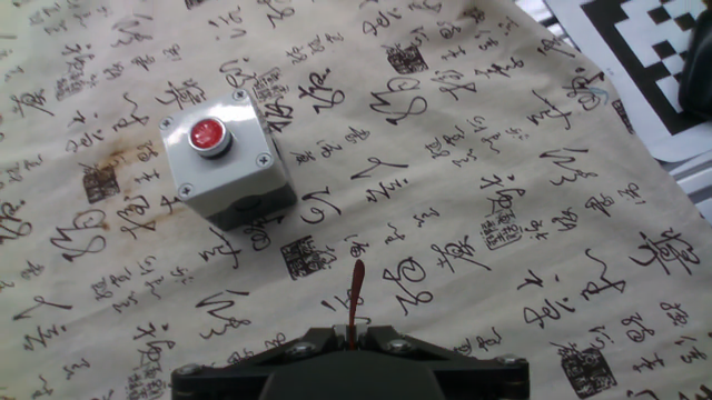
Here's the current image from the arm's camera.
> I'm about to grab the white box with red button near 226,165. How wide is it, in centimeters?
7.6cm.
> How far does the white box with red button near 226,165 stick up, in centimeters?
9.3cm.
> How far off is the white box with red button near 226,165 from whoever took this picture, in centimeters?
36.2cm.
